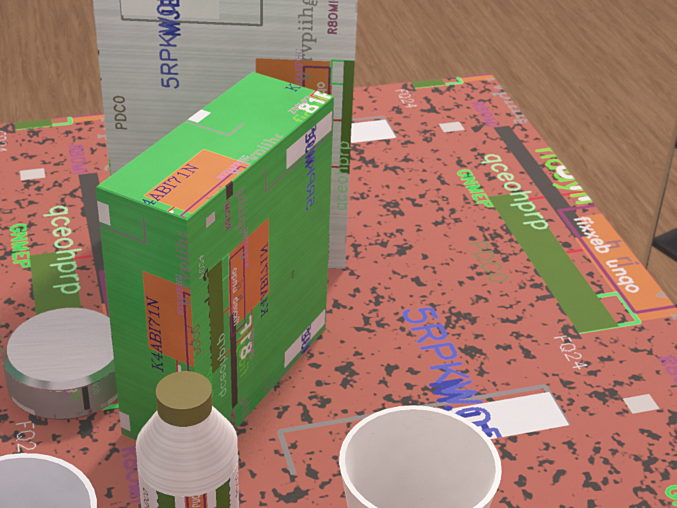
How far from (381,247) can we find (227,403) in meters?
0.249

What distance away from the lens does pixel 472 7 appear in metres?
3.436

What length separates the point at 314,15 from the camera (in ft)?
2.686

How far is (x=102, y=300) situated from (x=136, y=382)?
0.548 ft

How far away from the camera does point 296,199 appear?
769mm

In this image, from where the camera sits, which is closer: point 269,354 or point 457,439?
point 457,439

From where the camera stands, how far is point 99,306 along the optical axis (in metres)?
0.900

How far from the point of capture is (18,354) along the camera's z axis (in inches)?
31.52

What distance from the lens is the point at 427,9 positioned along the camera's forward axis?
11.200ft

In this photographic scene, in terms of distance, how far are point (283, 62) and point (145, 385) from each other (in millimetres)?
251

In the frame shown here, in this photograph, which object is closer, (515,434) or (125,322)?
(125,322)

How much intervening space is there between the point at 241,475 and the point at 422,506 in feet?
0.395

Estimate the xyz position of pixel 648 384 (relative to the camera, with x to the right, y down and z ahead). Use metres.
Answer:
(0.222, 0.093, 0.850)

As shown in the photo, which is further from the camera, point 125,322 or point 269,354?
point 269,354

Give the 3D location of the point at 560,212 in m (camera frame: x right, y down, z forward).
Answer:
(0.192, -0.036, 1.025)

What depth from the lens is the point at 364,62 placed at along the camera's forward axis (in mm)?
3135

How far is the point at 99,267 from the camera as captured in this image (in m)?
0.940
